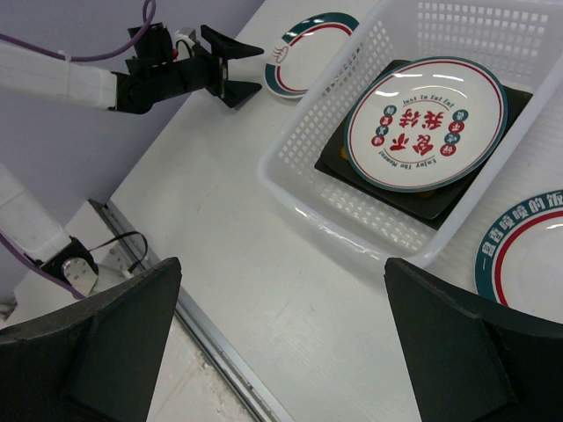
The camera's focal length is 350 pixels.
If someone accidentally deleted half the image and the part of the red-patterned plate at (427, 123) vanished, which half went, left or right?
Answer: right
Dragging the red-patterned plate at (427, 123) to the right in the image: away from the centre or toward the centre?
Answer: away from the centre
